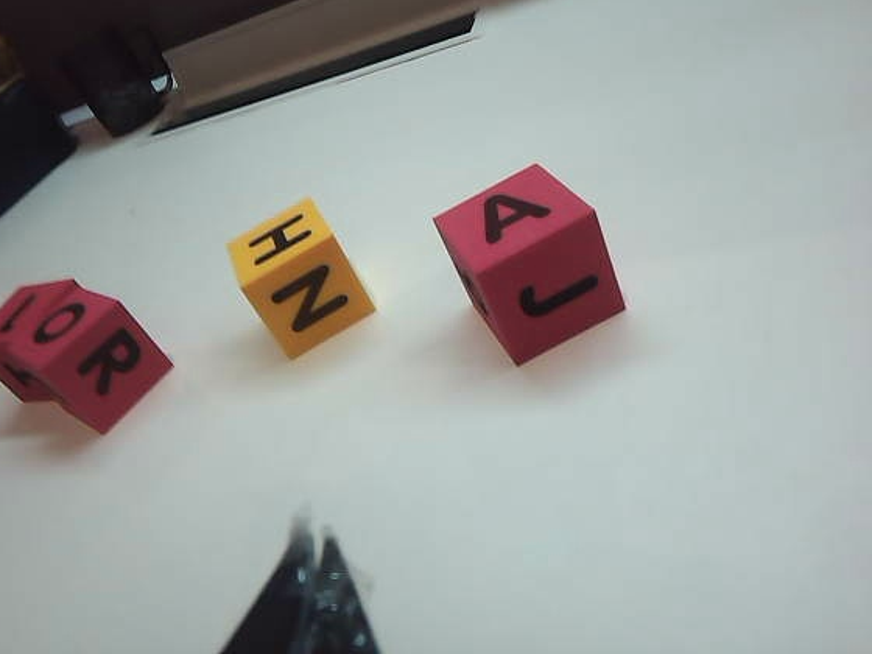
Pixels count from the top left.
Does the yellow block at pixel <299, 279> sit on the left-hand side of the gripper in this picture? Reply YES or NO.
YES
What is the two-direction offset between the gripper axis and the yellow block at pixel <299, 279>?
Left: 35 mm, down: 93 mm
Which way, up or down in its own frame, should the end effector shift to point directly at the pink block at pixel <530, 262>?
Down
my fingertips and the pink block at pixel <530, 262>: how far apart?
About 183 mm
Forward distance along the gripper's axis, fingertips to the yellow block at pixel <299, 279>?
About 220 mm
